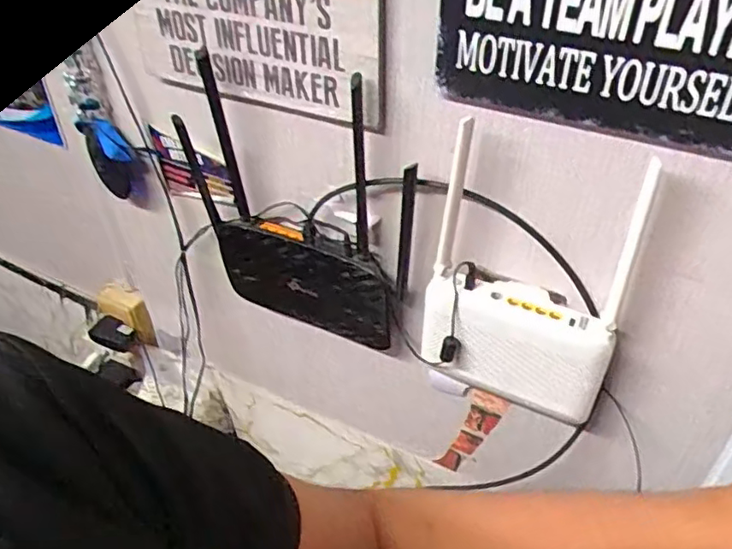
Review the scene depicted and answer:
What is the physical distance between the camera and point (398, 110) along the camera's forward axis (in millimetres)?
593

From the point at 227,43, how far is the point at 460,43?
0.920 ft

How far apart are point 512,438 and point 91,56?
2.311ft

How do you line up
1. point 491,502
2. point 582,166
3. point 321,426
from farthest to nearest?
1. point 321,426
2. point 582,166
3. point 491,502

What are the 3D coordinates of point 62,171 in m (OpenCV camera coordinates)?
(-0.508, -0.173, 1.046)

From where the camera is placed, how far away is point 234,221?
76.9 centimetres

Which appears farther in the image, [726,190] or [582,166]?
[582,166]

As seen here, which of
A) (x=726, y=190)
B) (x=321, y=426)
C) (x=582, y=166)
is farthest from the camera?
(x=321, y=426)

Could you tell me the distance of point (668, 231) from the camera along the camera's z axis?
52.0 centimetres

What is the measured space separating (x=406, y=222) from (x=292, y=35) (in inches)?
8.80

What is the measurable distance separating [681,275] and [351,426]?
546 millimetres

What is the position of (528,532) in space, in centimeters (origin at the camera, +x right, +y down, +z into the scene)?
(9.5, 15.0, 36.3)

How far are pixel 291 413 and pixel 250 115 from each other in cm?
48.3

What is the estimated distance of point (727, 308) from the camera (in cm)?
54.5

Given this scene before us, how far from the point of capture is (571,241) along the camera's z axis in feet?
1.916

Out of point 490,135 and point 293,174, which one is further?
point 293,174

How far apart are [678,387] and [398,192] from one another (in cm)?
33.8

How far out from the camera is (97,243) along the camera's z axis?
1118 mm

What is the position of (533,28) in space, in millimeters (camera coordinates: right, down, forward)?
(129, -190, 484)

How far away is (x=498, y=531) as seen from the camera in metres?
0.367

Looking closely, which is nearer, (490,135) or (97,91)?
(490,135)

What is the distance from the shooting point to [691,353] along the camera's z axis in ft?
1.933

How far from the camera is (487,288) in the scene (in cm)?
62.4
